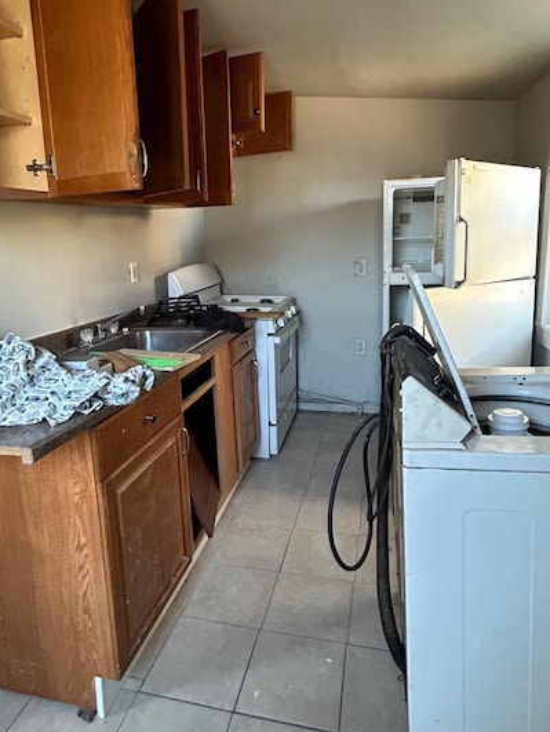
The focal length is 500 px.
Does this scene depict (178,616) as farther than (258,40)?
No

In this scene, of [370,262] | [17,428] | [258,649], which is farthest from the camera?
[370,262]

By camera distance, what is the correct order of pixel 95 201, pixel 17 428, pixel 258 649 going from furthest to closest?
1. pixel 95 201
2. pixel 258 649
3. pixel 17 428

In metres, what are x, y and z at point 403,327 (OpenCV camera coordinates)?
(0.40, -0.13, 1.54)

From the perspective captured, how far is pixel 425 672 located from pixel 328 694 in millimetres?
484

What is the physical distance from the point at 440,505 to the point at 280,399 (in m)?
1.99

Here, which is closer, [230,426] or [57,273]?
[57,273]

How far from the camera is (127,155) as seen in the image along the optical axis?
54.1 inches

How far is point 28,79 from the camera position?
4.77 feet

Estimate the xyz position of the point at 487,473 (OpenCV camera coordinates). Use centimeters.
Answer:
(44, 22, 107)

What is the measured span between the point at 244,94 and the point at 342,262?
4.67 feet

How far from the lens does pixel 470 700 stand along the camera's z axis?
1.21 meters

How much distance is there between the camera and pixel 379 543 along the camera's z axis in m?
1.53

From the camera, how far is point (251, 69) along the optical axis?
2.36 m

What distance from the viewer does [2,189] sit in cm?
138

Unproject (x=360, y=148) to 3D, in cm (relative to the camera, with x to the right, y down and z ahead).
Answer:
(59, -152, 330)

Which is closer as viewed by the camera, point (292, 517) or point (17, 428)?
point (17, 428)

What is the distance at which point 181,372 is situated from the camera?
174 cm

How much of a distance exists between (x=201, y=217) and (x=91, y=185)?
7.10ft

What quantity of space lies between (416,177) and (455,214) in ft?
4.20

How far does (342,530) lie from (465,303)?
4.01ft

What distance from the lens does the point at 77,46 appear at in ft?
4.42

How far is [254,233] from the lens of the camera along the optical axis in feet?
11.8
